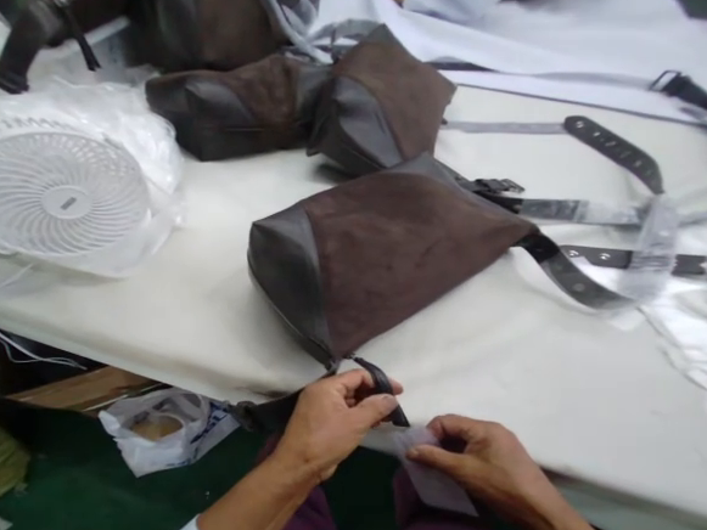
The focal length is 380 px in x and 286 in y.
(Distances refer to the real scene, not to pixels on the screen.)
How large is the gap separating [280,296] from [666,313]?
1.582 ft

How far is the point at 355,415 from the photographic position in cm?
27.6

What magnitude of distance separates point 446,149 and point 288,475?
722 mm

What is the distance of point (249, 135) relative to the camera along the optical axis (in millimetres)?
637

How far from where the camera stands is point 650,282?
526mm

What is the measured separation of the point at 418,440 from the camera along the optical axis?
0.311 m

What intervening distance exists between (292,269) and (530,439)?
0.327 m

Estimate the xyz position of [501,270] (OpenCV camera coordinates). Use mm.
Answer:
(189, 14, 530)

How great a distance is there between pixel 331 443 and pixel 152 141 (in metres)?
0.522

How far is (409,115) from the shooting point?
24.04 inches

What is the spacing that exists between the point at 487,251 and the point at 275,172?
1.250 ft

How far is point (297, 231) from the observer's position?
0.374m

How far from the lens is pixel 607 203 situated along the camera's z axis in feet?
2.023

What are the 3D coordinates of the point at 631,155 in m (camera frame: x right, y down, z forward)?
(0.456, -0.232, 0.758)

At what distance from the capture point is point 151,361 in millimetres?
396

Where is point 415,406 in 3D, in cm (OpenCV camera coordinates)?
(6.2, 18.9, 36.6)

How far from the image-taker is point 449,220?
426 millimetres
